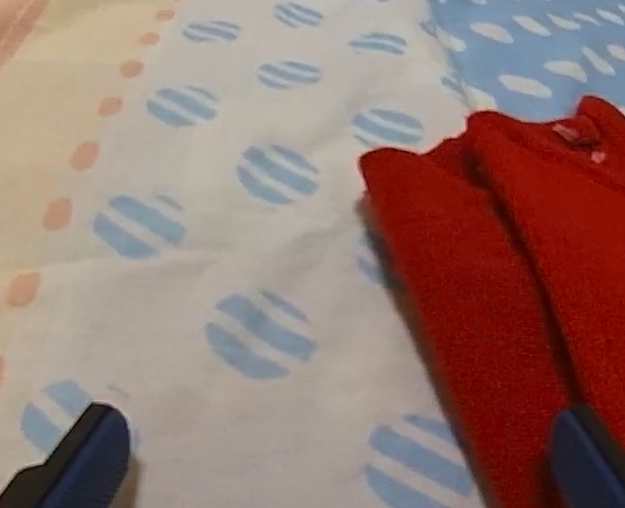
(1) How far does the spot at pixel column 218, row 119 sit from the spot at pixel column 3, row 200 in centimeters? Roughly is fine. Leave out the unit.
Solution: 9
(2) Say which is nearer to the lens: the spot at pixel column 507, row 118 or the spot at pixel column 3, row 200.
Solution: spot at pixel column 3, row 200
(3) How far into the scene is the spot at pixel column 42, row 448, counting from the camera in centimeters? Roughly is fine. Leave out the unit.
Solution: 11
